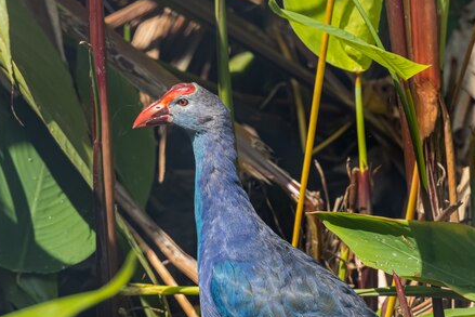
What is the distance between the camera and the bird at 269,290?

1.294 meters

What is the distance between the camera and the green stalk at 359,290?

1.337 meters

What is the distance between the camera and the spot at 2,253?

1.413 meters

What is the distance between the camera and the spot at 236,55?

1.802 meters

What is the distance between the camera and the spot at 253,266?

1.309 meters

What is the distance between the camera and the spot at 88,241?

1.430 meters

